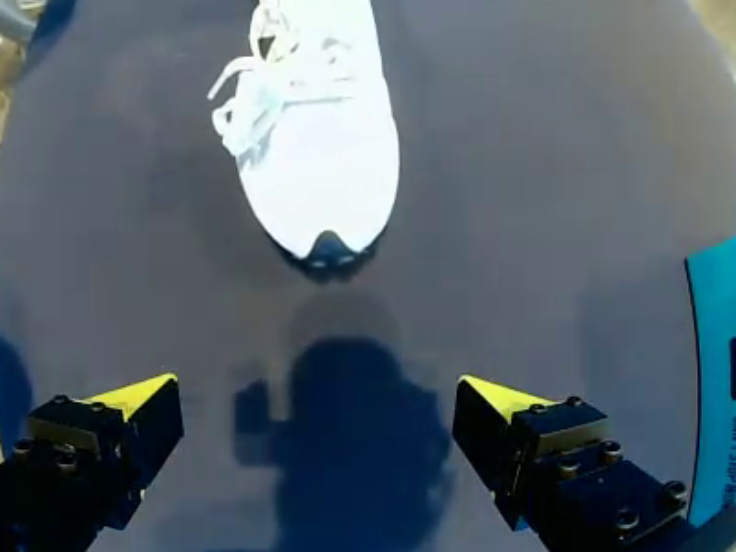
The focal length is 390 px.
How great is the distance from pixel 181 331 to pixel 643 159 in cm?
40.9

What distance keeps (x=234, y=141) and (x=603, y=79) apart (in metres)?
0.34

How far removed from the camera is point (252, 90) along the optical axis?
0.17m

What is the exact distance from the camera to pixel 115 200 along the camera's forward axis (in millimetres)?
244

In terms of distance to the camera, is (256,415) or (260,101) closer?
(260,101)

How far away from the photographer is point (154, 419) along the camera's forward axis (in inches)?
3.53

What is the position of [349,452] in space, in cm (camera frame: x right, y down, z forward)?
(-0.9, 11.4, 23.0)

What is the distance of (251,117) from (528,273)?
204 millimetres

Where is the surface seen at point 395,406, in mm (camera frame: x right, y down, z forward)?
(19, 83, 236)

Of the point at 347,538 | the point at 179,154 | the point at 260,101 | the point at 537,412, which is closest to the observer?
the point at 537,412

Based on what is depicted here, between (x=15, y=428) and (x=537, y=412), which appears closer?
(x=537, y=412)

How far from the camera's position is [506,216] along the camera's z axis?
10.21 inches

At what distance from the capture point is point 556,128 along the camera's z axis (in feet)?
0.90

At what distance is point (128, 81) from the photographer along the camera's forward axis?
10.22 inches

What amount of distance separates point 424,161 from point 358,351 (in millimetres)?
137

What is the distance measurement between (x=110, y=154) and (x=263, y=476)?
10.70 inches

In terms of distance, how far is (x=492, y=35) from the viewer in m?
0.28

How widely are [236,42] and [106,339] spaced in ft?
0.86

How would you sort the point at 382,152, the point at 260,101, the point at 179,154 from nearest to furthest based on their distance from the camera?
1. the point at 260,101
2. the point at 382,152
3. the point at 179,154

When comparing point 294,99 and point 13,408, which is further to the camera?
point 13,408

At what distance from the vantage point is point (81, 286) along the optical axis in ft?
0.76

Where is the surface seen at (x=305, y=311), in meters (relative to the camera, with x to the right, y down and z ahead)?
(-0.039, 0.023, 0.242)

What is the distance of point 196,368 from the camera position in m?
0.23
